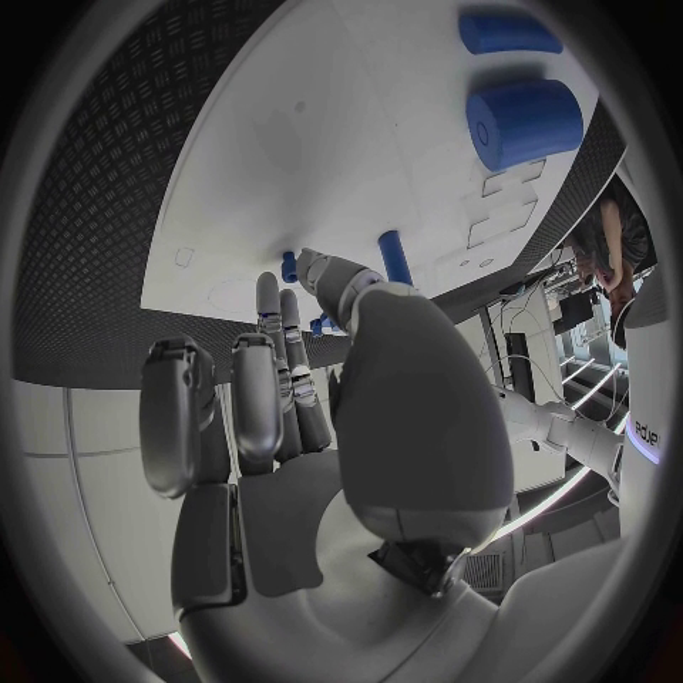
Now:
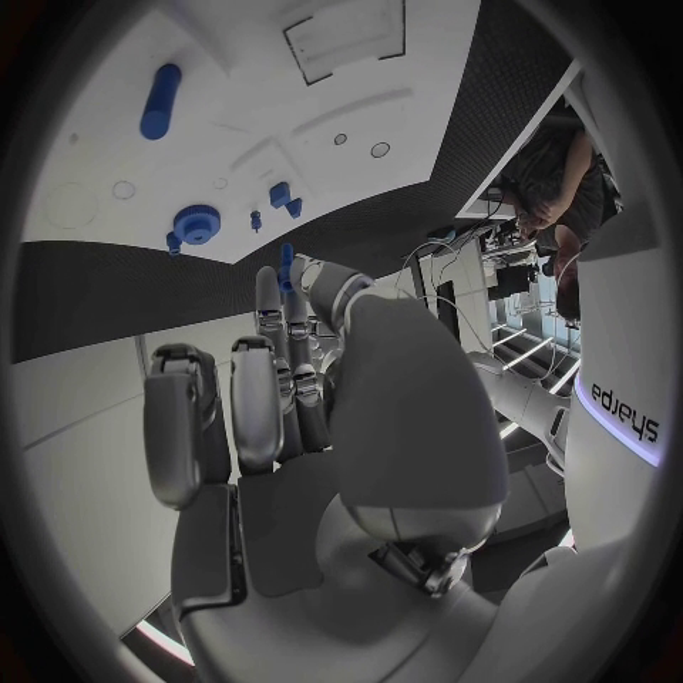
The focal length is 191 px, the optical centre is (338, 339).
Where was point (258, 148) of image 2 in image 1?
[412, 270]
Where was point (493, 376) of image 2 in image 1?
[565, 423]
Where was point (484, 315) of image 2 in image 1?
[553, 355]
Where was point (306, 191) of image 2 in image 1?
[428, 289]
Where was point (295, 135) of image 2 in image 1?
[439, 262]
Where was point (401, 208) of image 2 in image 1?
[486, 283]
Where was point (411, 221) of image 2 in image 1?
[491, 288]
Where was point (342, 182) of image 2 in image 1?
[453, 281]
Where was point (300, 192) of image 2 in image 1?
[424, 291]
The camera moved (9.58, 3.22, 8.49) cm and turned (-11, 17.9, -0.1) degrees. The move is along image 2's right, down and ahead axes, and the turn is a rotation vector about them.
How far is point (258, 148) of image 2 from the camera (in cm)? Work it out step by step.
Match in image 1: (412, 270)
Lens distortion: too large to triangulate
Depth by eye: about 13.5 cm
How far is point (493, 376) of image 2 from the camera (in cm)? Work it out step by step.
Match in image 1: (565, 423)
Lens distortion: too large to triangulate
Depth by eye: about 34.6 cm
